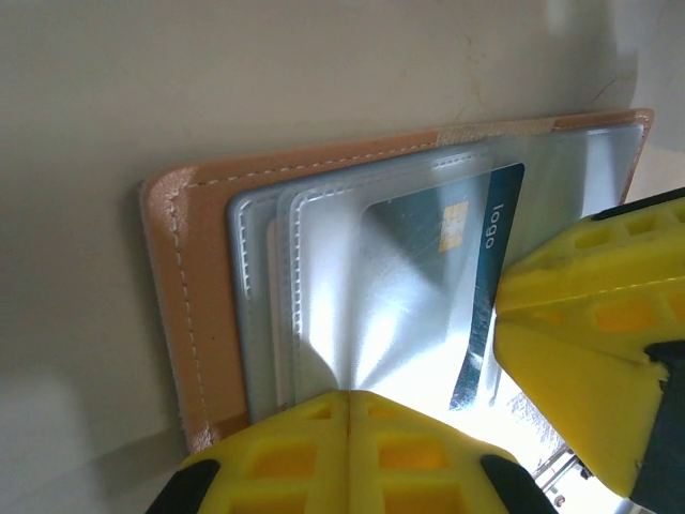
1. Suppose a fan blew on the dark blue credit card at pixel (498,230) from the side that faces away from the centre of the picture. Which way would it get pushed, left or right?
left
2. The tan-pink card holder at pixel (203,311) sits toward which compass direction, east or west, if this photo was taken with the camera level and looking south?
east
